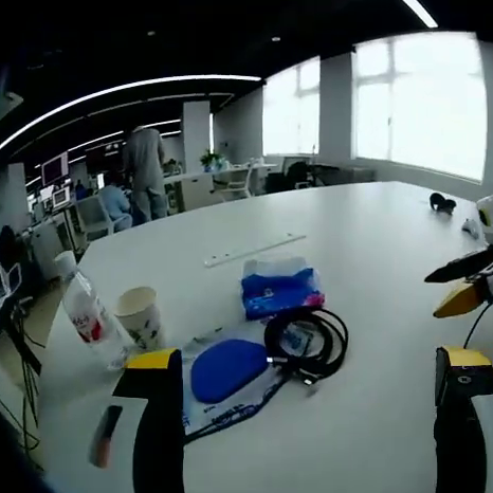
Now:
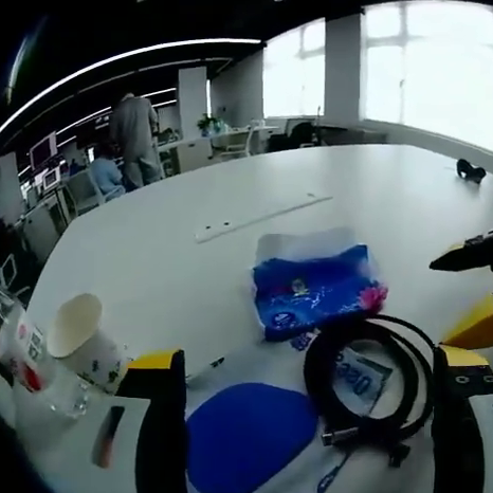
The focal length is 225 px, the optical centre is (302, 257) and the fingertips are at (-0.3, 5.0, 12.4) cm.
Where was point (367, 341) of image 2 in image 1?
[306, 322]
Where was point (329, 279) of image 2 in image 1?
[287, 288]
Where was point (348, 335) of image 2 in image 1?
[293, 318]
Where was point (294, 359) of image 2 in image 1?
[261, 329]
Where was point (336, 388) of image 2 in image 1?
[281, 343]
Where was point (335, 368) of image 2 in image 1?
[282, 333]
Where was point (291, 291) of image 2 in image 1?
[263, 294]
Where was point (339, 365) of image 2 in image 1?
[284, 332]
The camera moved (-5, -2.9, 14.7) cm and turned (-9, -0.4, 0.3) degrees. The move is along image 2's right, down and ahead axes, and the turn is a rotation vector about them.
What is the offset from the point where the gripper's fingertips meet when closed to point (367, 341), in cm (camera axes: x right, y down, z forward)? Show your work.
Same point in image 1: (306, 322)
Lens distortion: too large to triangulate
Estimated depth ≈ 17.9 cm
Right of the camera ≈ 5.6 cm
Down from the camera ≈ 7.2 cm
Offset = (right, down, depth) − fingertips = (5.6, 7.2, 17.9) − (-0.3, 5.0, 12.4) = (5.9, 2.2, 5.5) cm
Between the fingers? no
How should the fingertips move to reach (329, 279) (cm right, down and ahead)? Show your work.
Same point in image 1: (287, 288)
Lens distortion: small
With the camera's turn undone = (287, 288) rotated by (9, 0.4, -0.3) degrees = (289, 253)
Parallax in x = 289 − 329 = -40 px
Pixels from centre = 289 − 302 = -13 px
Depth = (focal length × move right − pixels from centre × move ahead) ÷ parallax = (225 × (-5) − (-13) × 14.7) ÷ (-40) = (-1125 − (-191.1)) ÷ (-40) = -933.9 ÷ (-40) = 23.3 cm
Right of the camera = (x − centre x) × depth ÷ focal length = (329 − 302) × 23.3 ÷ 225 = 2.8 cm
Down from the camera = (y − centre y) × depth ÷ focal length = (279 − 257) × 23.3 ÷ 225 = 2.3 cm
Offset = (right, down, depth) − fingertips = (2.8, 2.3, 23.3) − (-0.3, 5.0, 12.4) = (3.1, -2.7, 10.9) cm
Between the fingers? no
